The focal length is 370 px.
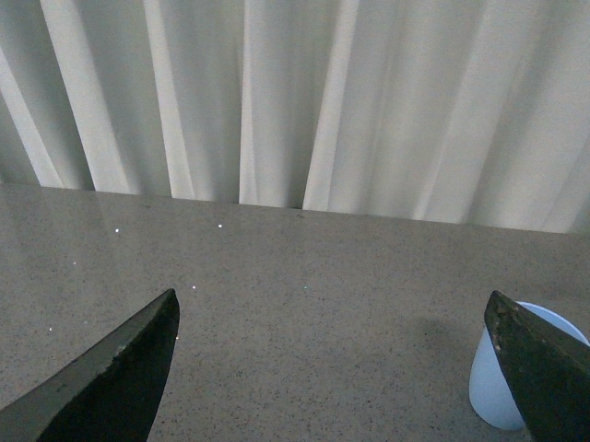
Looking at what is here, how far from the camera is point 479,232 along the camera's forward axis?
2.072 ft

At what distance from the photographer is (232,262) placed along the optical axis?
21.37 inches

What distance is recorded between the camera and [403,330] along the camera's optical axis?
44.2 centimetres

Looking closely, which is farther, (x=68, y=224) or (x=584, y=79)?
(x=68, y=224)

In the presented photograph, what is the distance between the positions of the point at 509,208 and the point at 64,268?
2.356 ft

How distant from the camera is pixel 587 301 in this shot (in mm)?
490

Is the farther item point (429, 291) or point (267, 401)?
point (429, 291)

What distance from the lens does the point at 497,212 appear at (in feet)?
2.124

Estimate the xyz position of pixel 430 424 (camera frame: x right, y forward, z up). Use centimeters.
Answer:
(12.8, 34.4, -18.7)

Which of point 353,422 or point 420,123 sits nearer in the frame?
point 353,422

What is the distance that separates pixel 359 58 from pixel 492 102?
0.206m

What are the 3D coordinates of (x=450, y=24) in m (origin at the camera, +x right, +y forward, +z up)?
(0.210, 0.490, 0.272)

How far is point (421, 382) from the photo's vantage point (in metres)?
0.381

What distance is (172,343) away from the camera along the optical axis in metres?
0.096

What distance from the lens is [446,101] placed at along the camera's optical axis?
1.802 feet

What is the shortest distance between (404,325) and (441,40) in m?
0.389

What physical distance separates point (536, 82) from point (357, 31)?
0.273m

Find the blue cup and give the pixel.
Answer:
(499,386)
